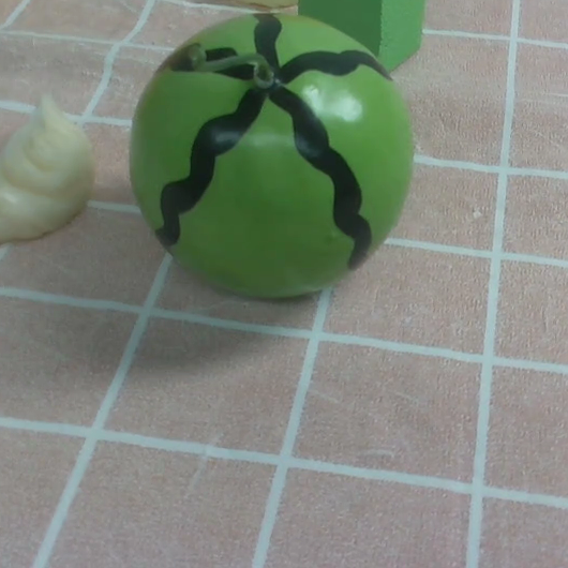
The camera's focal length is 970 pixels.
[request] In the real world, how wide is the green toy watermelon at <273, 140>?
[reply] 0.071 m
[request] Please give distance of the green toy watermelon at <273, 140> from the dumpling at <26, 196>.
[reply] 0.097 m
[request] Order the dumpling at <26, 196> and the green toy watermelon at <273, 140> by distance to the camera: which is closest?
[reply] the green toy watermelon
